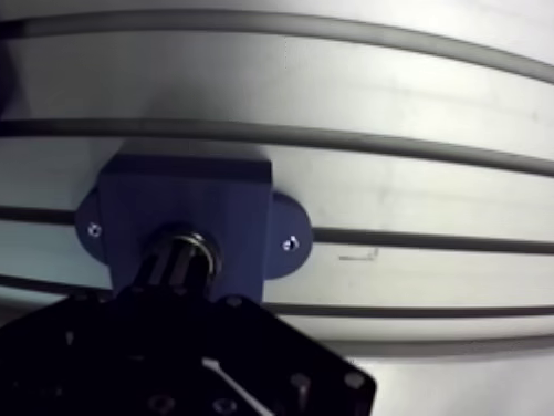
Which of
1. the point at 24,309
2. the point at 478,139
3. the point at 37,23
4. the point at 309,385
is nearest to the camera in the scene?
the point at 309,385

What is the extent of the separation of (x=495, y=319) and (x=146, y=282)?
0.221 meters

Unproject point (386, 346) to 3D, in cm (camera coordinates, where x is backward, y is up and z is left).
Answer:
(-24.9, -8.6, -6.9)

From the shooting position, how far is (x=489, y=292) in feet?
0.767

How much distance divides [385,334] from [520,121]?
0.147 metres

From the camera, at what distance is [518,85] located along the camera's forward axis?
0.580ft

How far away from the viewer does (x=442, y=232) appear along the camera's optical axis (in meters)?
0.213

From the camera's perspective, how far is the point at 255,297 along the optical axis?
0.197 meters

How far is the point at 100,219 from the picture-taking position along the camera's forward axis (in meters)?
0.195

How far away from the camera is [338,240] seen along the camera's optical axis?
21.8 centimetres

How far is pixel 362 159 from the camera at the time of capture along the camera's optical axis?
0.195 meters

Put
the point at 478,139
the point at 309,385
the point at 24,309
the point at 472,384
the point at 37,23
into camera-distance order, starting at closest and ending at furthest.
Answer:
1. the point at 309,385
2. the point at 37,23
3. the point at 478,139
4. the point at 24,309
5. the point at 472,384

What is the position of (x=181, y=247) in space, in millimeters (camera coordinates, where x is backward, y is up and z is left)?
(-169, -16, 38)

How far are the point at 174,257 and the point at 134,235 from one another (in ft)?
0.104

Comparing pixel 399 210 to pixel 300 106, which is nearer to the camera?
pixel 300 106

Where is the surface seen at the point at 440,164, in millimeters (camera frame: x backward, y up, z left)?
(-196, 22, -80)

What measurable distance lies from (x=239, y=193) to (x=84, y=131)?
0.084 meters

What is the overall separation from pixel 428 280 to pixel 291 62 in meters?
0.141

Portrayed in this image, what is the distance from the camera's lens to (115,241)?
0.182m

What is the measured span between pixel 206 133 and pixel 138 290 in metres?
0.089

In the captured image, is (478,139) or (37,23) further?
(478,139)

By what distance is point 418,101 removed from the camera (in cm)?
18.1
